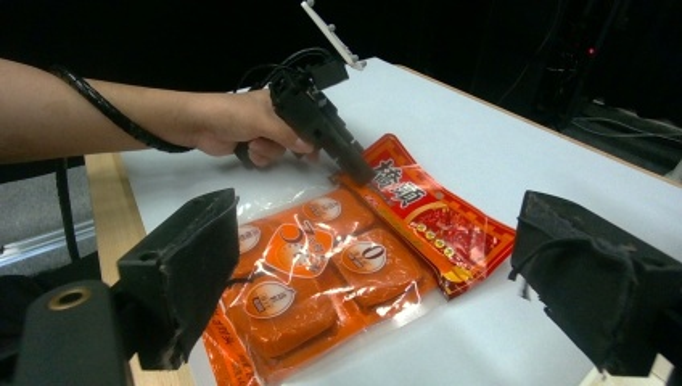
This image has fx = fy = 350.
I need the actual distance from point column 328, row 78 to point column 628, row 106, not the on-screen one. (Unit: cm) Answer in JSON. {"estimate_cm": 220.0}
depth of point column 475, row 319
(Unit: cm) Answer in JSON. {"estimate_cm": 26.0}
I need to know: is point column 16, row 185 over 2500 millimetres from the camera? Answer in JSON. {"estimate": false}
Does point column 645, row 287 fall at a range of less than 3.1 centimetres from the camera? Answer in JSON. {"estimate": false}
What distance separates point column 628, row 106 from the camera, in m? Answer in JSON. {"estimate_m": 1.852}
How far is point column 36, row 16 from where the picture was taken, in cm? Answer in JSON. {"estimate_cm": 87.6}
